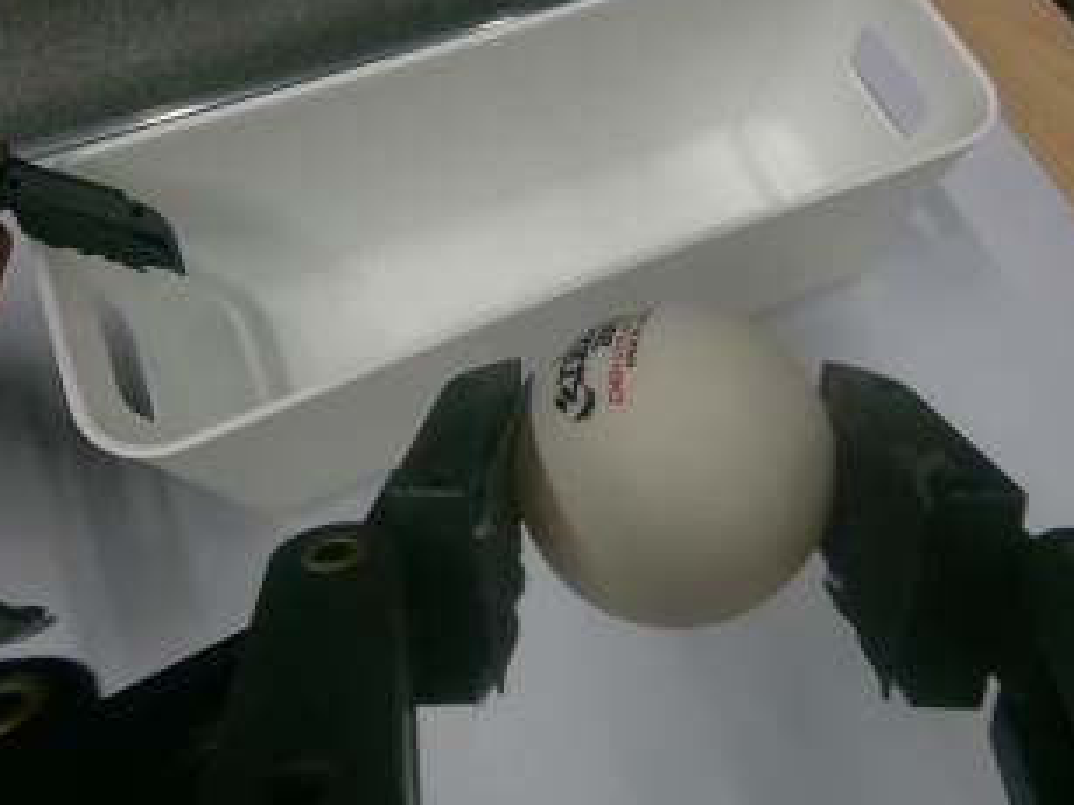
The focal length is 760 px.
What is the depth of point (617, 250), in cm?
31.7
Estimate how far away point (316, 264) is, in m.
0.295
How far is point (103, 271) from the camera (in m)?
0.224
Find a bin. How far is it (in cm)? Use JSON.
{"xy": [467, 138], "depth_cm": 27.3}
